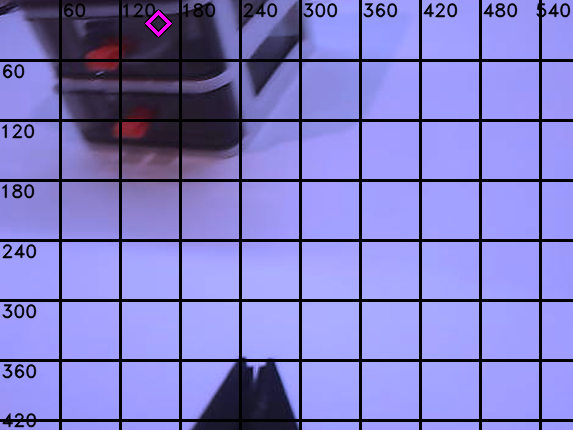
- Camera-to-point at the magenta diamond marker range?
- Approximately 30.9cm.
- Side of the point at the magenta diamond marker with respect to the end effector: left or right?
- Left.
